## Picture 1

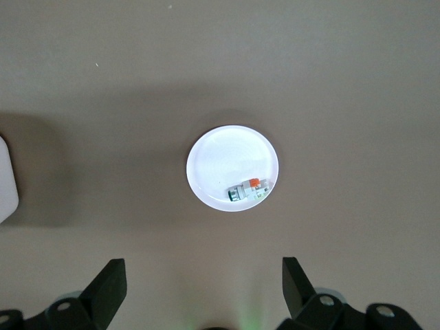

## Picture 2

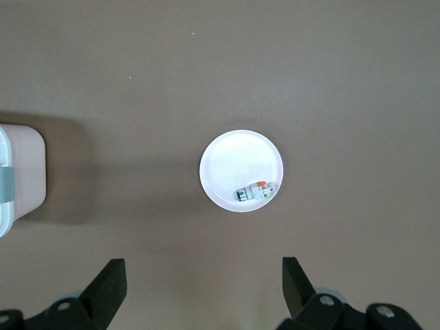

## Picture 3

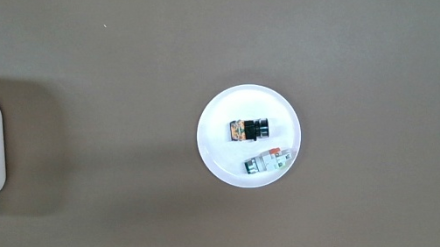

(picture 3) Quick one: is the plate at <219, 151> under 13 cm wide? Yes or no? no
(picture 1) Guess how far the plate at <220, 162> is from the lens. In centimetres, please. The camera is separated from the plate at <220, 162> by 54.4 cm.
